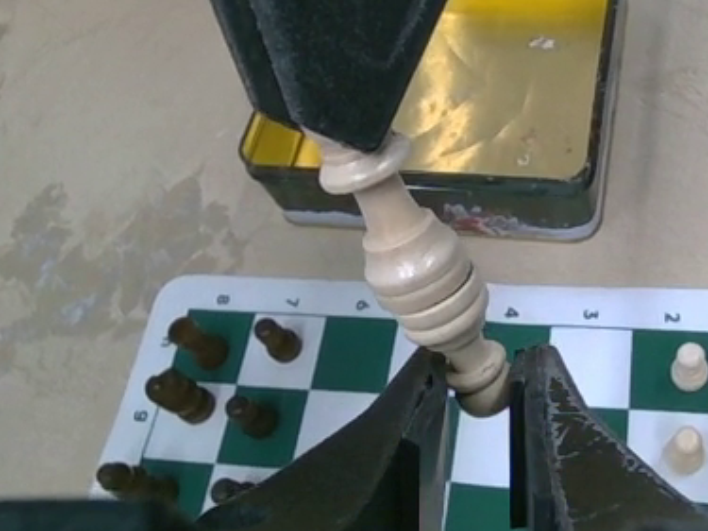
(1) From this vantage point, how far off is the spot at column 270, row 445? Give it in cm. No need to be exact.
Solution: 39 centimeters
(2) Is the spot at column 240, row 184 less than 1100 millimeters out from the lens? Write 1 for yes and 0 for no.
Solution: 1
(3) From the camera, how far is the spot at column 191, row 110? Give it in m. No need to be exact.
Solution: 0.50 meters
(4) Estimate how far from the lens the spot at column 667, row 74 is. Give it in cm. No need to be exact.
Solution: 41 centimeters
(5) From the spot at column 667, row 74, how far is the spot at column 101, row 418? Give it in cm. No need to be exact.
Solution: 33 centimeters
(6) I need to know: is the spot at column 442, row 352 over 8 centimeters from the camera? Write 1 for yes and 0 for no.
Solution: 1
